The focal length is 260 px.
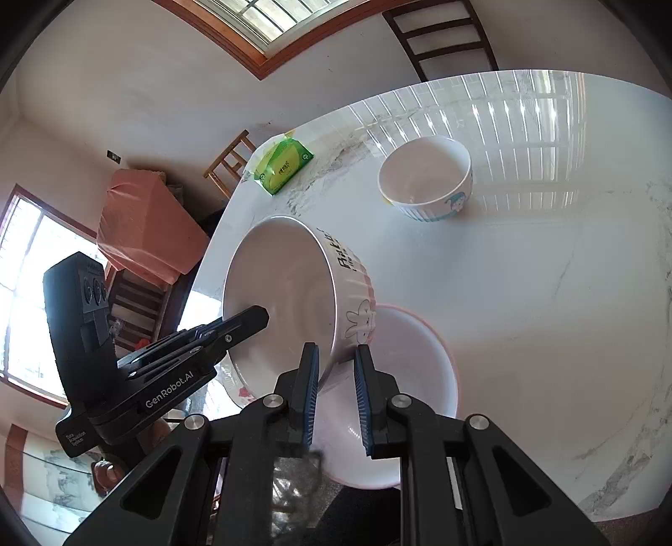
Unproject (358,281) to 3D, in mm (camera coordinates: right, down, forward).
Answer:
(12, -2, 127)

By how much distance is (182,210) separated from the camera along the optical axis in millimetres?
1955

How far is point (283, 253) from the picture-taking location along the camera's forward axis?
0.181 m

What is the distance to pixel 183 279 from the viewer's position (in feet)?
7.088

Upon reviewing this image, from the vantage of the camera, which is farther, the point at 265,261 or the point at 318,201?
the point at 318,201

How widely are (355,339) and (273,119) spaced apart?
1.516 metres

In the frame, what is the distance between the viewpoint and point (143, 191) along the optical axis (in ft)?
5.524

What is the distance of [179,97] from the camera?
1051 mm

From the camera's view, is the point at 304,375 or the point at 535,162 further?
the point at 535,162

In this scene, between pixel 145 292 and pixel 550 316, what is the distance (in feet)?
10.096

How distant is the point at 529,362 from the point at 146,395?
28.4 cm

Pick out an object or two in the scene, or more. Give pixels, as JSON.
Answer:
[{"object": "pink-rimmed bowl", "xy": [403, 378]}]

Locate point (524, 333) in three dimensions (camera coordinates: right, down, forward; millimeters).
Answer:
(178, 45, 193)

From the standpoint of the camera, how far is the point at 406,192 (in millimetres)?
312

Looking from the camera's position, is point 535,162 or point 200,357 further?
point 535,162

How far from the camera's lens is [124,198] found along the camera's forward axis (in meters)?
1.649

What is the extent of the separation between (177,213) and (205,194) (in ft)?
1.180

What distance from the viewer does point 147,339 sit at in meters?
2.162
